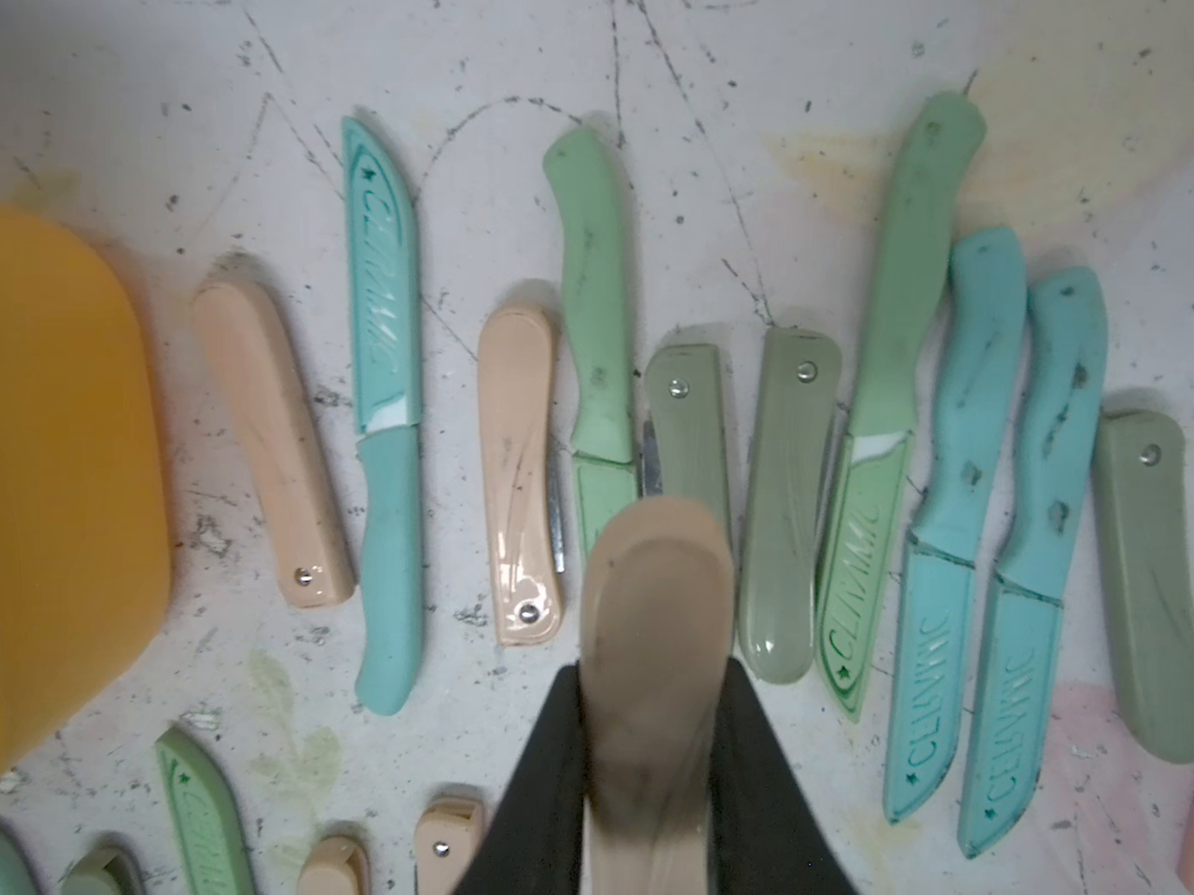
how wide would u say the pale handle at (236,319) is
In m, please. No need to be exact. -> 0.02 meters
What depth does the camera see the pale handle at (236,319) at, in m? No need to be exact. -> 0.17 meters
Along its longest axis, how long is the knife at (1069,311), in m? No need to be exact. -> 0.17 meters
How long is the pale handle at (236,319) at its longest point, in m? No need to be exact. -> 0.10 meters
